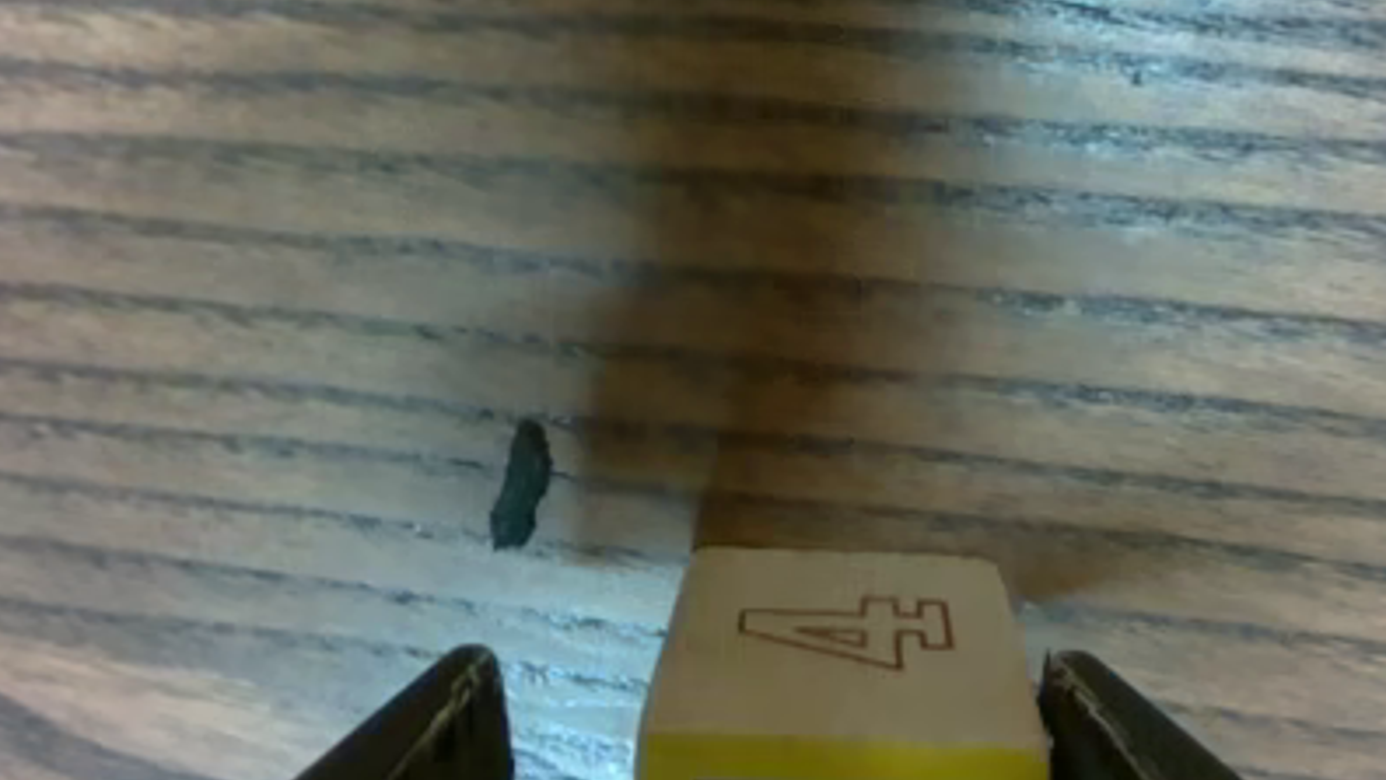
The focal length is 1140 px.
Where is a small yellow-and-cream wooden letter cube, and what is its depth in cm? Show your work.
Location: (838, 767)
Edge pixels: (642, 739), (1044, 739)
Apparent size = 1044 - 642 = 402 px
True size ≈ 2.9 cm
Distance from the camera = focal length * true size / apparent size = 1140 * 2.9 / 402 = 8.2 cm
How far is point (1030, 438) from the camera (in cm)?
10.6
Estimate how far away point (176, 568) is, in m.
0.115
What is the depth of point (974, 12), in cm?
9.9
